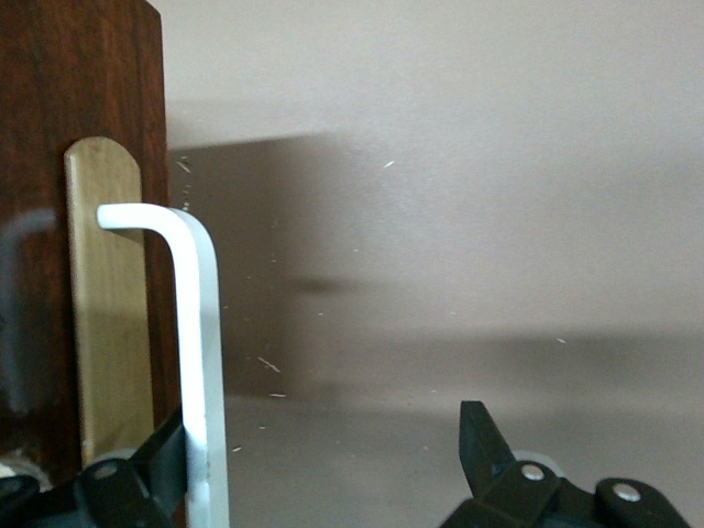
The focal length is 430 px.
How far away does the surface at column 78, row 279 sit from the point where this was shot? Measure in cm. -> About 13.3 centimeters.
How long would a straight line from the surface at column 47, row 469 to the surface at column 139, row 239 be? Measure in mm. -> About 77 millimeters.
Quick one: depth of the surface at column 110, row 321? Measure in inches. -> About 5.6 inches.
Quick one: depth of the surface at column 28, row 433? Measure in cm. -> About 12.3 centimeters.
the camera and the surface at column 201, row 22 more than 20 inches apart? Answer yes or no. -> No.
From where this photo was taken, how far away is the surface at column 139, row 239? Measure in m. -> About 0.153 meters.
